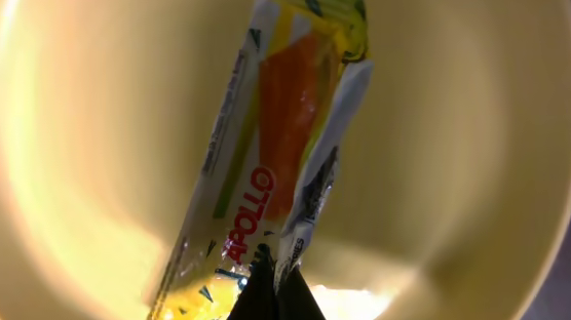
Prompt: Distance of point (x=157, y=83) from the lens, in mm? Just the number.
Response: 109

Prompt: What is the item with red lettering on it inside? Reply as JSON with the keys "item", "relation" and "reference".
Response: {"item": "wrapper", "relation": "in", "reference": "cream-coloured bowl"}

Prompt: which of the round yellow plate at (x=78, y=137) and point (x=286, y=271) does the camera see from farther away
Response: round yellow plate at (x=78, y=137)

Prompt: The green-and-orange snack wrapper at (x=277, y=137) — depth, in mm? Just the number.
Response: 97

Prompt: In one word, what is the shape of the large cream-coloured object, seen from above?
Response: Round

Prompt: Give me the depth of point (x=159, y=233). (in mm) Just the number.
Response: 114

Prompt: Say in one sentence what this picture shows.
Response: A colourful packet printed with the word APOLLO lies in a cream-coloured bowl, with the dark tips of a gripper at the bottom edge of the view.

